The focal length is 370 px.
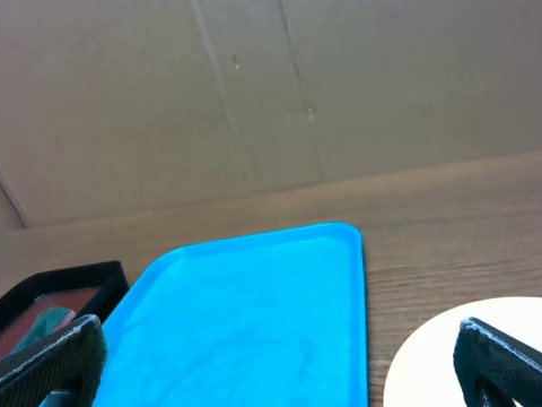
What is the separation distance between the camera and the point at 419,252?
401 mm

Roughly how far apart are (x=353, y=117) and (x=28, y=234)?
2.704 feet

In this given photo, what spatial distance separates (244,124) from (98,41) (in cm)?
29.4

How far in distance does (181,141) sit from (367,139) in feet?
1.115

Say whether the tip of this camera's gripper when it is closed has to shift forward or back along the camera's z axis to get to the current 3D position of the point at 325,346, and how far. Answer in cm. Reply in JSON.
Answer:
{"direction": "forward", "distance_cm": 22.8}

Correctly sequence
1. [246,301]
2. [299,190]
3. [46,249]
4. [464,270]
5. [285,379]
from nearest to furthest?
[285,379] → [464,270] → [246,301] → [299,190] → [46,249]

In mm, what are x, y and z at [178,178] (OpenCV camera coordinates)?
(-182, -51, 731)

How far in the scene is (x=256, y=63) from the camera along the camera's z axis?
0.582 metres

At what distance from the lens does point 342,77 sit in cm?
55.5

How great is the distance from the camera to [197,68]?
613 millimetres

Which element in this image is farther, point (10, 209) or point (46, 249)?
point (10, 209)

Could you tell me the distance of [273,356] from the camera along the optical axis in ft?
1.084

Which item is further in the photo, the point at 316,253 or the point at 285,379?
the point at 316,253

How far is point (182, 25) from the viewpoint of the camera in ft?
1.922

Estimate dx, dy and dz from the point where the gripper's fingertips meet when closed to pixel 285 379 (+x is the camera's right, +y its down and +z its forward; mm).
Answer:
(10, 112, 211)

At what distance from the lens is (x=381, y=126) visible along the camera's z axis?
1.883 ft

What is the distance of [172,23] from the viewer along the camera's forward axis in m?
0.589

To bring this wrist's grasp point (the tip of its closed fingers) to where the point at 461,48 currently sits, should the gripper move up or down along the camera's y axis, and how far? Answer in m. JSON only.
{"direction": "up", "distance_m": 0.248}

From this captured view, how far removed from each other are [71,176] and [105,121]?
0.181 metres

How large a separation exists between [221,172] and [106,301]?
0.320 metres

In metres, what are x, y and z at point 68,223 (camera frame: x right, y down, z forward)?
(-0.487, 0.047, 0.885)

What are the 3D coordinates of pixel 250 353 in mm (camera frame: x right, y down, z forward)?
(-19, 140, 343)

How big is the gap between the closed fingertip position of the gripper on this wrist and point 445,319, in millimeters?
236

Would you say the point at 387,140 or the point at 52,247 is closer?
the point at 387,140

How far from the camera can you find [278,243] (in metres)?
0.505

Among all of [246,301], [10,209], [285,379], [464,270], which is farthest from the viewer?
[10,209]

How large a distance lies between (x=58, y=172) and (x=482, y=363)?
907mm
